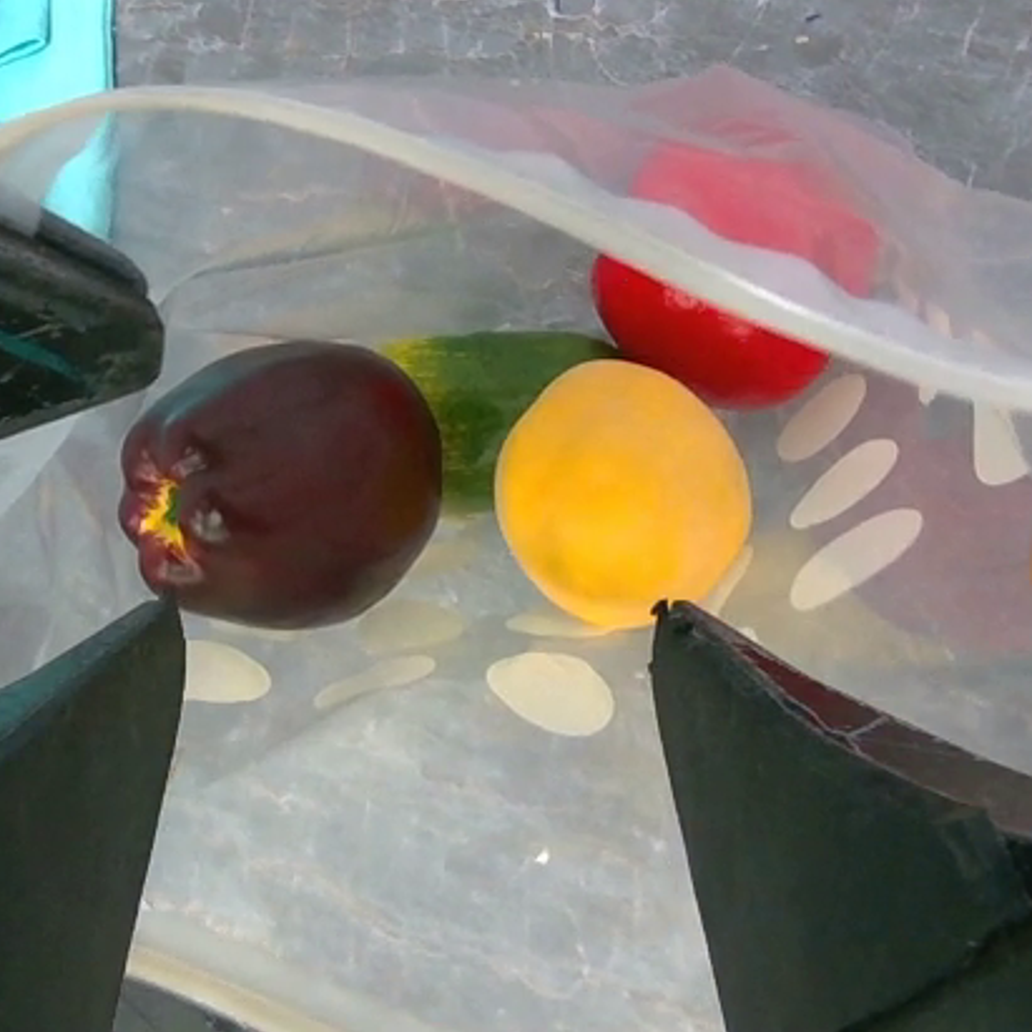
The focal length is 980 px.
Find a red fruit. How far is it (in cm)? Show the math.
Pixel: (284, 475)
Endpoints: (126, 484), (440, 484)
Size in pixels = 440 - 126 = 314 px
Actual size ≈ 7.7 cm
Distance from the camera = focal length * actual size / size in pixels = 980 * 7.7 / 314 = 24.0 cm
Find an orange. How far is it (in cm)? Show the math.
Pixel: (618, 475)
Endpoints: (532, 408), (712, 587)
Size in pixels = sqrt((712 - 532)^2 + (587 - 408)^2) = 254 px
Actual size ≈ 6.1 cm
Distance from the camera = focal length * actual size / size in pixels = 980 * 6.1 / 254 = 23.5 cm
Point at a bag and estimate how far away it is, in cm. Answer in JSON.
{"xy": [403, 837], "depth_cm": 36.0}
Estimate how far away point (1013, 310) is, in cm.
28.9
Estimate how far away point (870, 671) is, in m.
0.30
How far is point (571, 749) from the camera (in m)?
0.34
